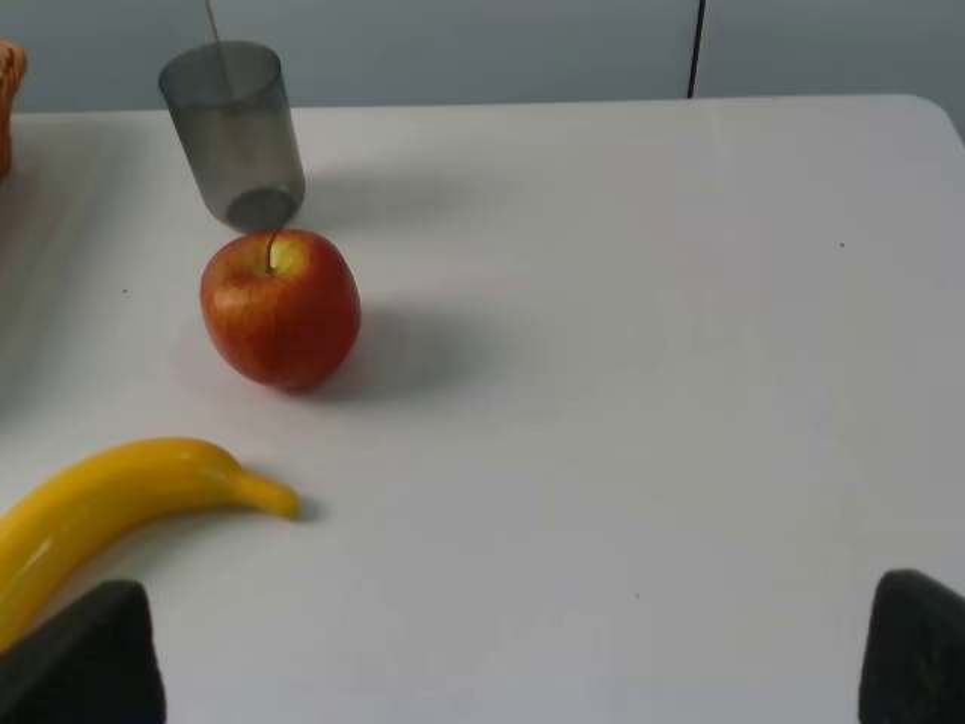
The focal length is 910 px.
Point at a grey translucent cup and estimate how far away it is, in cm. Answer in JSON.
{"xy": [232, 131], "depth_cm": 52.7}
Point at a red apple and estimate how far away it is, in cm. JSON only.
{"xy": [281, 309], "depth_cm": 43.7}
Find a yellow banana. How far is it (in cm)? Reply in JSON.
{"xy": [112, 503], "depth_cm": 41.3}
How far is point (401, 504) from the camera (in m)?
0.433
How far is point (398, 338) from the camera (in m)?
0.505
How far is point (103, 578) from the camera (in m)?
0.415
